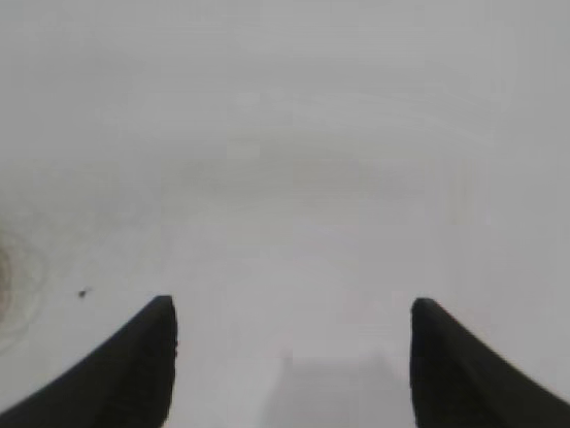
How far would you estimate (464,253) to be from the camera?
371mm

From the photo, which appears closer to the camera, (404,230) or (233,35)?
(404,230)

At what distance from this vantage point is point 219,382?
1.173 ft

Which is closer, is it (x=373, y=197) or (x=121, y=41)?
(x=373, y=197)

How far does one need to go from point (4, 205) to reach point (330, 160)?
0.845 feet

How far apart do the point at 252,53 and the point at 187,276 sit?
20.2 cm

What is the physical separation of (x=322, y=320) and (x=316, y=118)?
16.2 cm

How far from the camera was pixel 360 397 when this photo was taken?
34.4cm

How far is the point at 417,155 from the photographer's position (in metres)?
0.40

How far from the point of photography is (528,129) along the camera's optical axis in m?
0.40

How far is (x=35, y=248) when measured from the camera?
1.331 ft

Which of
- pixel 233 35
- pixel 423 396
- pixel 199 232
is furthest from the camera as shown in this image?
pixel 233 35

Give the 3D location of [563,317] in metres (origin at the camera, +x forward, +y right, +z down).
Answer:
(0.349, 0.183, 0.068)

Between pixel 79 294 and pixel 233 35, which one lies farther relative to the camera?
pixel 233 35

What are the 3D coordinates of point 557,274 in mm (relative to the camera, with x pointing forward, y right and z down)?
(359, 184, 41)

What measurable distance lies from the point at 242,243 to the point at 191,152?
0.09m

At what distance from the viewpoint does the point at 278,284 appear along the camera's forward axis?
0.38m

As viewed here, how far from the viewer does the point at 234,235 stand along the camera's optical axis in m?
0.39

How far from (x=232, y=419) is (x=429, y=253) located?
0.17m

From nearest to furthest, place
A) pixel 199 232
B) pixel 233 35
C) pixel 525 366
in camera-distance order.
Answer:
pixel 525 366
pixel 199 232
pixel 233 35

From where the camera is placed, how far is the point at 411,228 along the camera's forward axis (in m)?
0.38

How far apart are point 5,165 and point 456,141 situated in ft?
1.18

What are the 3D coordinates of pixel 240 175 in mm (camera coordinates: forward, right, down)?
(412, -35, -30)
